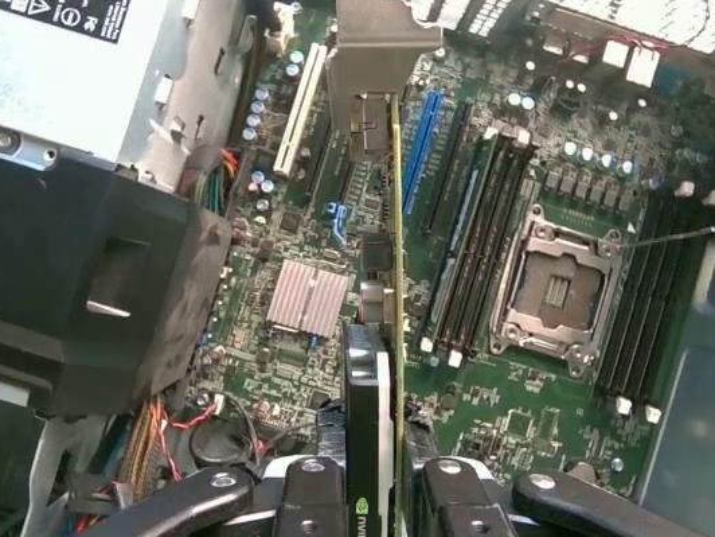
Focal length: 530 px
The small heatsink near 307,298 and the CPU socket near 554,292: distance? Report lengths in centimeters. Estimated: 16.4 cm.
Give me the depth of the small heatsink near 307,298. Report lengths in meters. It's about 0.340 m away.
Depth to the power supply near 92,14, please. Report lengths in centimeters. The depth is 19.9 cm.
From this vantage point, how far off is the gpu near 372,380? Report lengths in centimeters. I'd say 13.0 cm.
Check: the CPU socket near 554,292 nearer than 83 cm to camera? yes
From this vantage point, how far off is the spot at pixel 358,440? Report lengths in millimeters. The camera is 126 mm from the spot at pixel 358,440.
